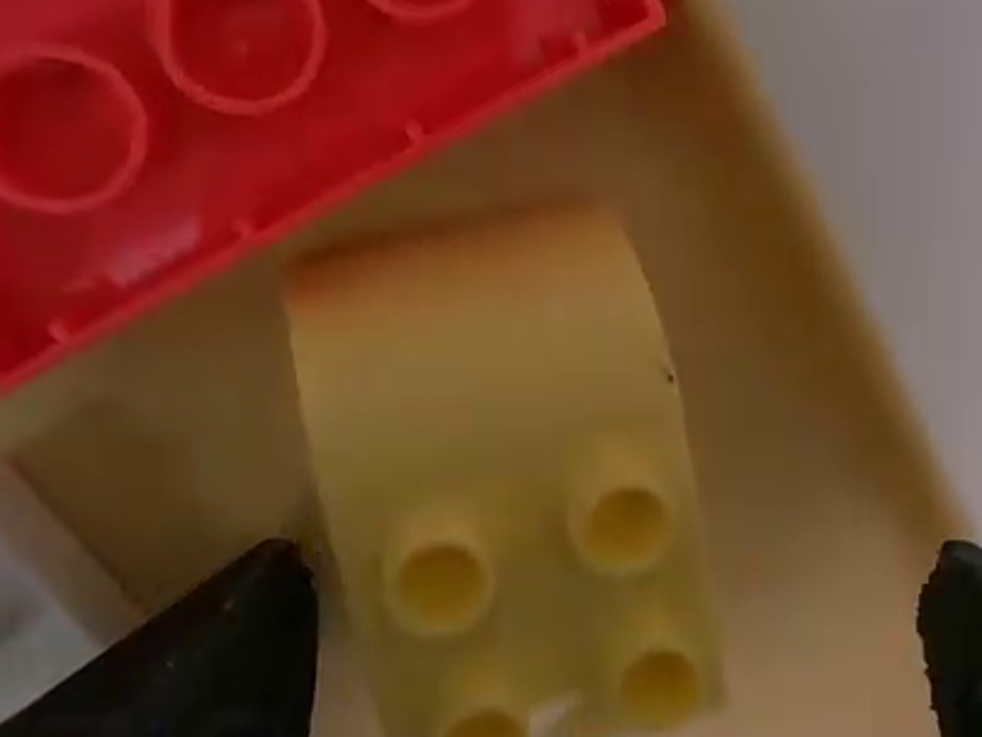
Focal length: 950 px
[INFO] the red block at column 83, row 96 horizontal side vs hand: left
[INFO] left/right shift for the curved yellow block at column 487, row 387: 0.01 meters to the left
[INFO] vertical TCP jog to the red block at column 83, row 96 in wrist frame: 0.05 meters up
